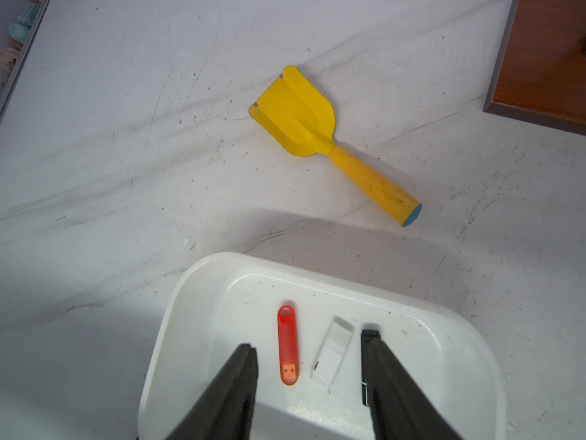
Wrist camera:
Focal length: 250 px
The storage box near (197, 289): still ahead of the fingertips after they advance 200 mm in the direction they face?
No

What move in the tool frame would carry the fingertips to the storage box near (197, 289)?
Left 0.103 m, down 0.069 m, forward 0.109 m

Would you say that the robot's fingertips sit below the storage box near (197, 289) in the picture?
Yes

